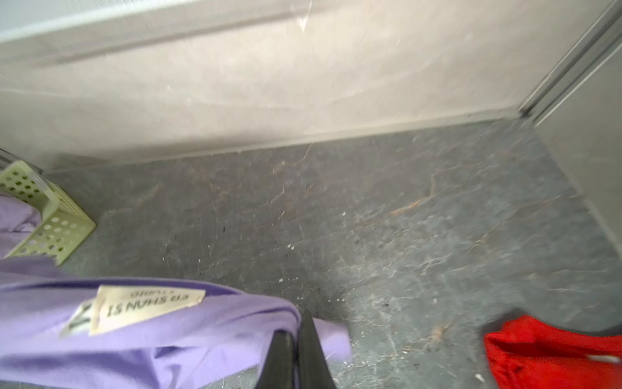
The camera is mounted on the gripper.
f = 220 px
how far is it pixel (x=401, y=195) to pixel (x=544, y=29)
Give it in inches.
12.2

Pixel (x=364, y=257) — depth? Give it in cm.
35.0

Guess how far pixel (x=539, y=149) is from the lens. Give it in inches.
15.4

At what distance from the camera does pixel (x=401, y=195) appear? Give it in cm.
38.8

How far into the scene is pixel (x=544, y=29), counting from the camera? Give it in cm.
33.2

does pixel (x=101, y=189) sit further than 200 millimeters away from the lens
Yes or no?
yes

